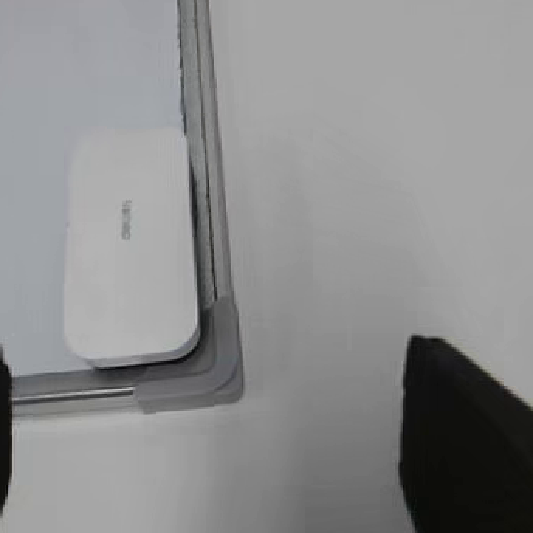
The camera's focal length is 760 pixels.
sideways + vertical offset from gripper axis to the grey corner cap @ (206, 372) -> You'd move 0.005 m right and 0.128 m down.
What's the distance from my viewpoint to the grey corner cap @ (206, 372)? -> It's about 0.346 m away.
